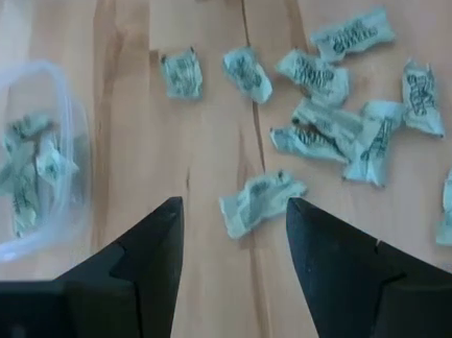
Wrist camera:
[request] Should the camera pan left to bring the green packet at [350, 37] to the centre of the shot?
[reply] no
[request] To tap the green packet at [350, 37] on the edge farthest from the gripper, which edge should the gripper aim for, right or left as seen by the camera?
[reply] right
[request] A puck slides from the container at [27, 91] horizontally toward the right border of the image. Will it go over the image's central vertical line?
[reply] yes
